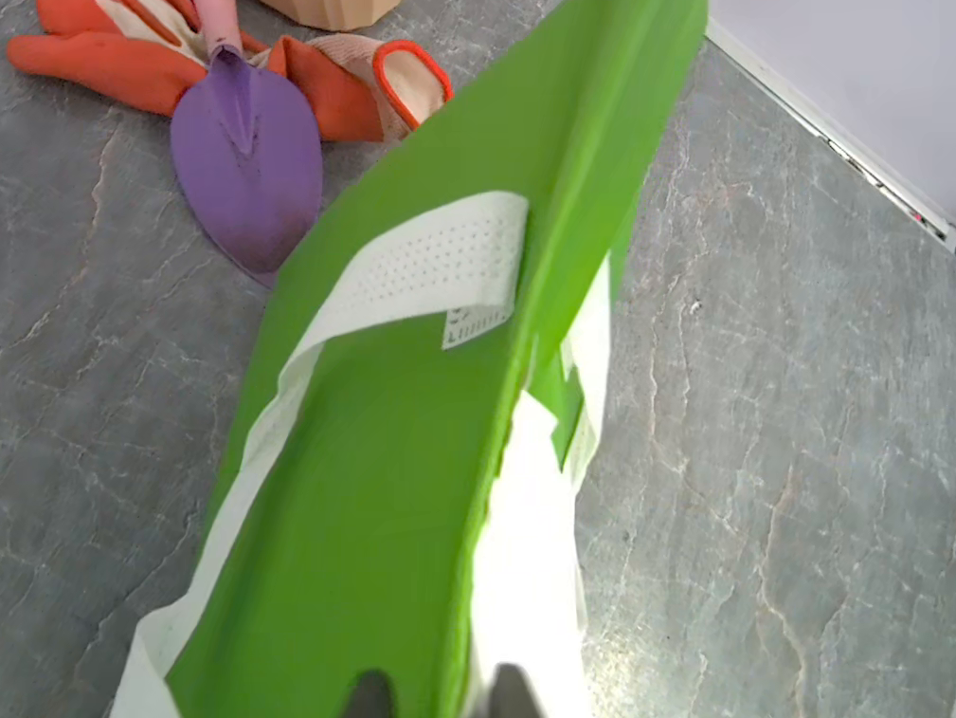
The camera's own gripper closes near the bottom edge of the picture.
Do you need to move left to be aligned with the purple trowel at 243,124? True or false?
true
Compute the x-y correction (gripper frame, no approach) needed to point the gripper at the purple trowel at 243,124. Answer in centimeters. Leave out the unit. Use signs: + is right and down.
[-8.8, -3.7]
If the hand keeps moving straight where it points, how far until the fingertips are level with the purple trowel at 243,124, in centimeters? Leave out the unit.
25.8
